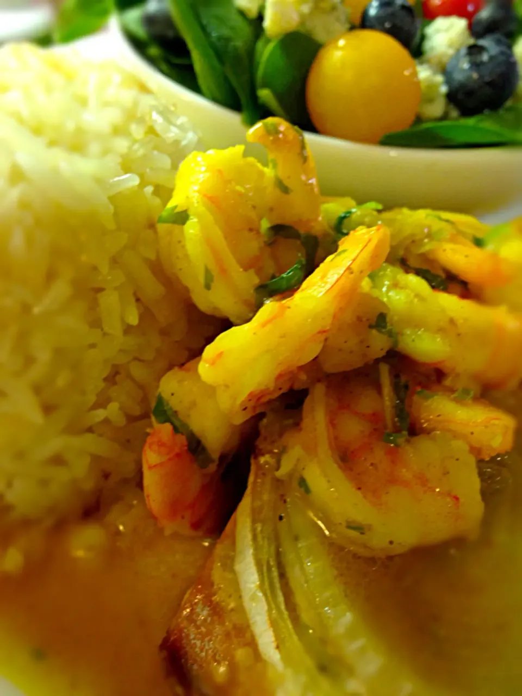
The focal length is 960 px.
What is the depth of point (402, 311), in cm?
18.9
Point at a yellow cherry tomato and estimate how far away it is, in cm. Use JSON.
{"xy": [362, 86], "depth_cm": 23.2}
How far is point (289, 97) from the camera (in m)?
0.242
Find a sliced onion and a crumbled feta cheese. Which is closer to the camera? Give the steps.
Sliced onion: at (270, 589), depth ≈ 17.9 cm
Crumbled feta cheese: at (432, 92), depth ≈ 24.3 cm
Depths: 17.9 < 24.3
Answer: sliced onion
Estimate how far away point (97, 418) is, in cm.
20.8
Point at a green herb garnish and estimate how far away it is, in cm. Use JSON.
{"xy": [182, 429], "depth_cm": 18.9}
